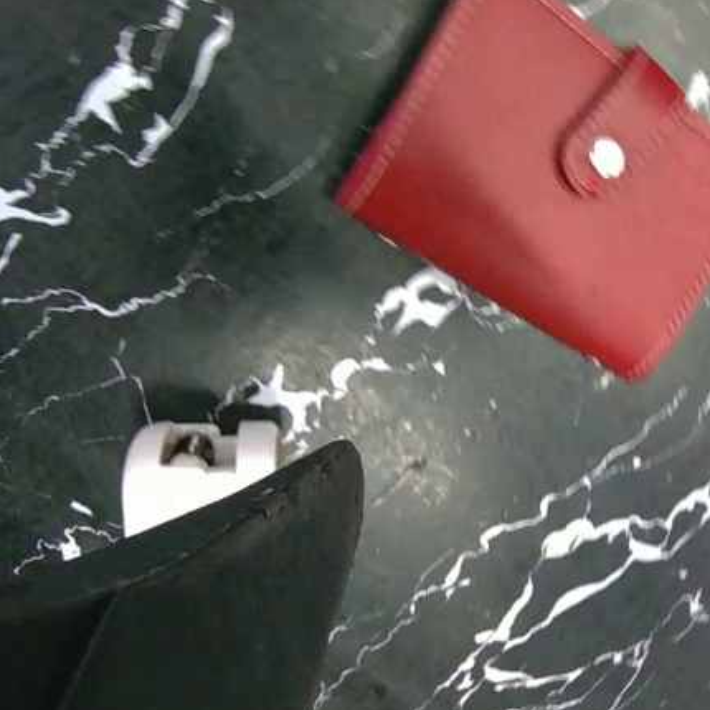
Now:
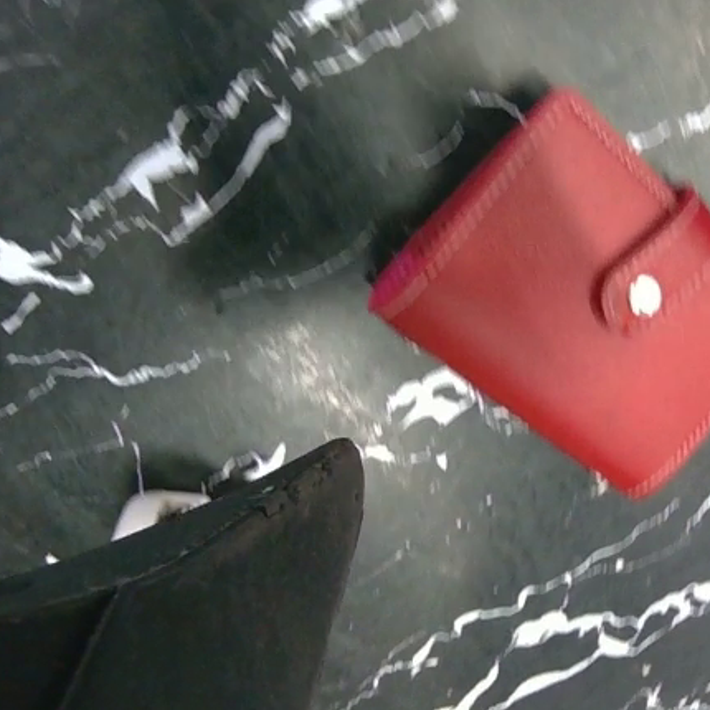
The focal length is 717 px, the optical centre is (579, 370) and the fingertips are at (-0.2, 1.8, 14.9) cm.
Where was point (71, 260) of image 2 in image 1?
[46, 193]
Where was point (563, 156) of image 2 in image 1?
[501, 18]
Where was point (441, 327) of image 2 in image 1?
[408, 213]
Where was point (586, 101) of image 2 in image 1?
out of view
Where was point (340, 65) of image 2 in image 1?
out of view
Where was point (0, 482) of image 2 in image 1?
[15, 429]
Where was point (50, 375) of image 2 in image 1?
[44, 314]
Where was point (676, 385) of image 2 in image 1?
[656, 252]
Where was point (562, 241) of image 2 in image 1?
[514, 107]
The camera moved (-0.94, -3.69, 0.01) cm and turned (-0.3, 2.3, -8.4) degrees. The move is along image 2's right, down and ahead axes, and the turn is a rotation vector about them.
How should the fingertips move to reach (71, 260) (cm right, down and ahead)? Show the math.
Same point in image 1: (46, 193)
Lens distortion: small
Without the rotation = (46, 193) rotated by (0.3, -2.3, 8.4) degrees = (32, 103)
Disparity in y = 103 - 260 = -157 px
Pixels from centre = 103 - 370 = -267 px
Depth = (focal length * move down - pixels from centre * move ahead) / disparity = (717 * (-3.69) - (-267) * 0.01) / (-157) = (-2645.73 - (-2.67)) / (-157) = -2643.06 / (-157) = 16.8 cm
Right of the camera ≈ -12.1 cm
Down from the camera ≈ -2.6 cm
Offset = (right, down, depth) - fingertips = (-12.1, -2.6, 16.8) - (-0.2, 1.8, 14.9) = (-11.9, -4.4, 1.9) cm
Would closing now pinch that exact spot? no
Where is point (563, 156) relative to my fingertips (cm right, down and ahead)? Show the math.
Same point in image 1: (501, 18)
Lens distortion: small
Without the rotation = (501, 18) rotated by (0.3, -2.3, 8.4) degrees = (525, 2)
Disparity in y = 2 - 156 = -154 px
Pixels from centre = 2 - 370 = -368 px
Depth = (focal length * move down - pixels from centre * move ahead) / disparity = (717 * (-3.69) - (-368) * 0.01) / (-154) = (-2645.73 - (-3.68)) / (-154) = -2642.05 / (-154) = 17.2 cm
Right of the camera = (x - centre x) * depth / focal length = (563 - 579) * 17.2 / 717 = -0.4 cm
Down from the camera = (y - centre y) * depth / focal length = (156 - 370) * 17.2 / 717 = -5.1 cm
Offset = (right, down, depth) - fingertips = (-0.4, -5.1, 17.2) - (-0.2, 1.8, 14.9) = (-0.2, -6.9, 2.3) cm
Would closing now pinch that exact spot? no
